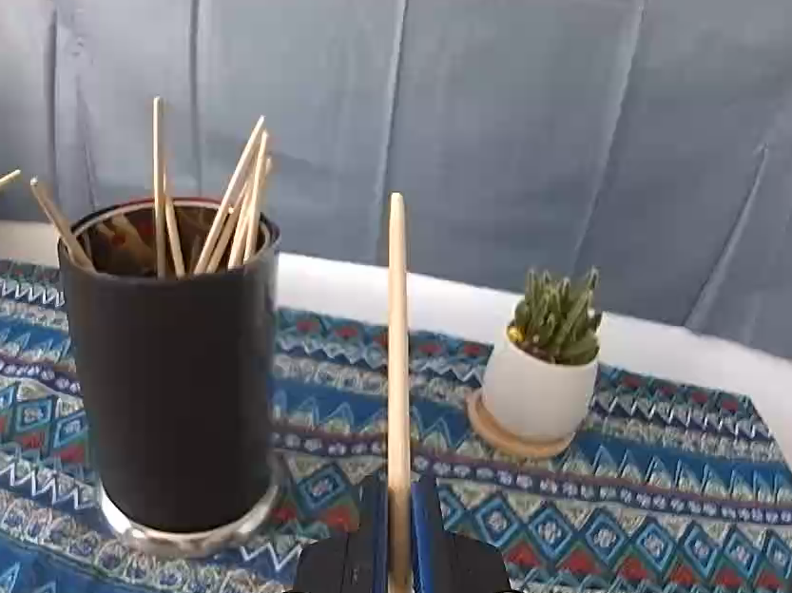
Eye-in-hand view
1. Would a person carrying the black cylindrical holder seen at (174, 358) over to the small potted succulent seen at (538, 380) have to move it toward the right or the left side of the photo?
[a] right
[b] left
[a]
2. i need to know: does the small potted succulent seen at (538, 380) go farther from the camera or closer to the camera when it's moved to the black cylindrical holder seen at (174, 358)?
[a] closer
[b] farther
[a]
